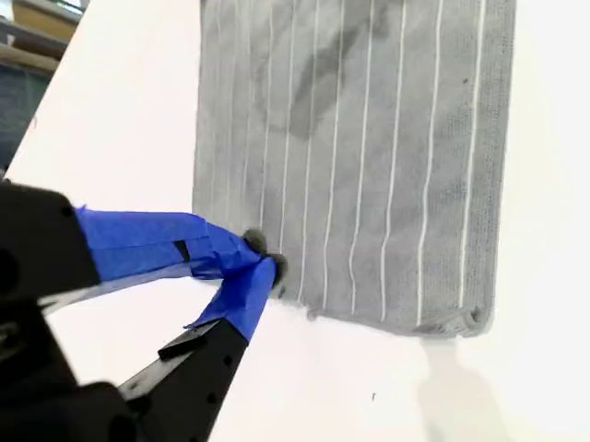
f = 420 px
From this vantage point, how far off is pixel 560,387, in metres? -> Estimated at 0.207 m.
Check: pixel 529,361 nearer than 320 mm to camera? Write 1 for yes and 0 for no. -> 1
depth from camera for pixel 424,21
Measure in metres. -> I'd say 0.252 m.
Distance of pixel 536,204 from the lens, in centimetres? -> I'd say 21.9 cm.
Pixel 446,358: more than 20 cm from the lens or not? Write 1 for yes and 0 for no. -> 1
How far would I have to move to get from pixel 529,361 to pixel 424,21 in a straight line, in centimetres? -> Roughly 20.1 cm.
